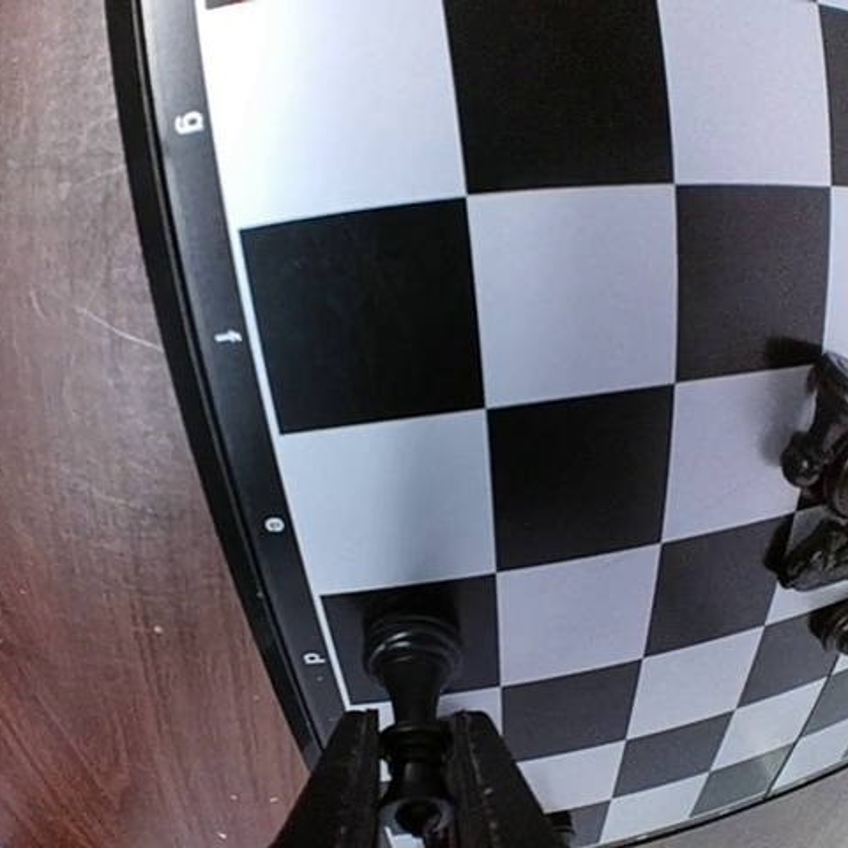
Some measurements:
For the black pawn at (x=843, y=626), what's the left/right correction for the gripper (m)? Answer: 0.104 right
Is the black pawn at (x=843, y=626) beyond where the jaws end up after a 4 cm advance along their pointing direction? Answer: No.
